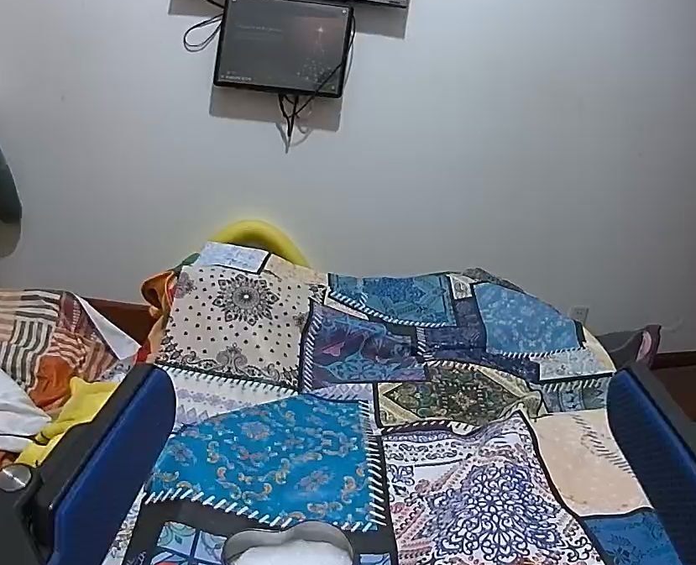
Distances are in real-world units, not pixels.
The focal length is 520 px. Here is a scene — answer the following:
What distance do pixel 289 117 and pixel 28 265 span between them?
1100 mm

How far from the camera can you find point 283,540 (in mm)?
379

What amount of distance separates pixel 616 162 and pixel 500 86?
55.8 cm

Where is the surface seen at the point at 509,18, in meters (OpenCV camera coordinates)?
(0.537, -0.886, 1.515)

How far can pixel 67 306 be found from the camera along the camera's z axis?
1.05 meters

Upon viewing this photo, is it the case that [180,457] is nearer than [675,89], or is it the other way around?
[180,457]

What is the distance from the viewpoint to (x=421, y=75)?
5.126ft

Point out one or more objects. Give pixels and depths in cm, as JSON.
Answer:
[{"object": "bed", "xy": [255, 454], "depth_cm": 50.1}]

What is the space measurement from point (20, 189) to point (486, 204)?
1657 mm

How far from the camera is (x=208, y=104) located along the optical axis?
60.37 inches

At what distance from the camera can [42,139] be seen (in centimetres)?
150.1

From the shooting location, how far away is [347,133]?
1606 millimetres

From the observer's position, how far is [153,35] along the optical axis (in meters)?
1.44

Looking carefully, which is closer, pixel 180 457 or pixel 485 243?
pixel 180 457

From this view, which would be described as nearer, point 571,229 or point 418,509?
point 418,509

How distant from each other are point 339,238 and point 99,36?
3.511 ft

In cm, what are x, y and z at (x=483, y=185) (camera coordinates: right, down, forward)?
(46.2, -32.8, 170.5)

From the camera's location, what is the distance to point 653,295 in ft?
6.36
